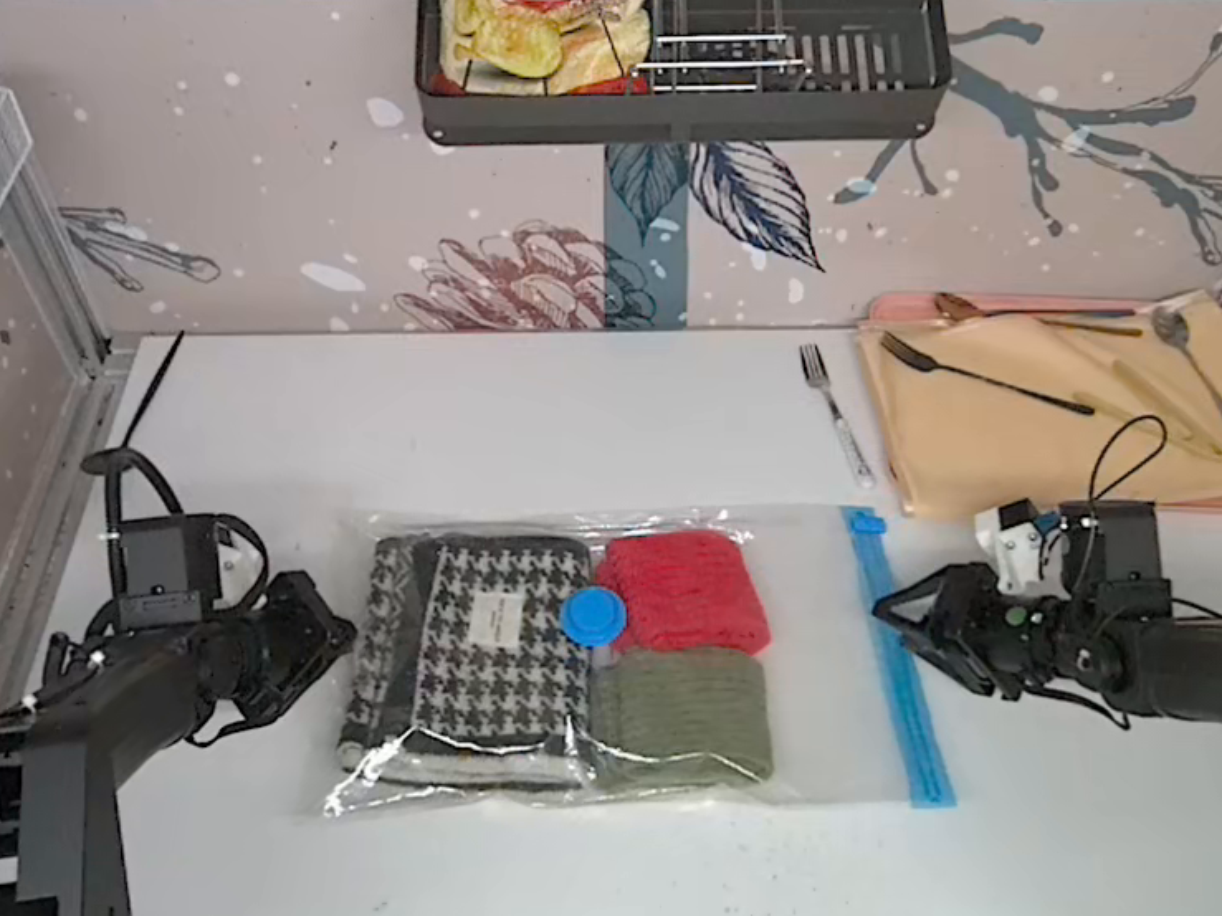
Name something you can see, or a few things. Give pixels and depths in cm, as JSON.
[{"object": "gold utensil on placemat", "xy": [1155, 399], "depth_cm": 117.8}, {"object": "pink tray under placemat", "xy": [880, 310], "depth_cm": 126.7}, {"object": "silver spoon on placemat", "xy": [1169, 323], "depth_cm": 123.0}, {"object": "copper spoon on placemat", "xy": [951, 308], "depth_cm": 124.1}]
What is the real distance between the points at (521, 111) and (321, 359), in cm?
44.1
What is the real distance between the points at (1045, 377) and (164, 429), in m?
0.87
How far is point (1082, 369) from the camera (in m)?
1.20
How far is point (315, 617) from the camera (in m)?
0.85
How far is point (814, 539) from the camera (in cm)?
105.7
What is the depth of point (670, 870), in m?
0.89
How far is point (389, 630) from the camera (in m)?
0.97
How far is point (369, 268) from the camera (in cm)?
123.8
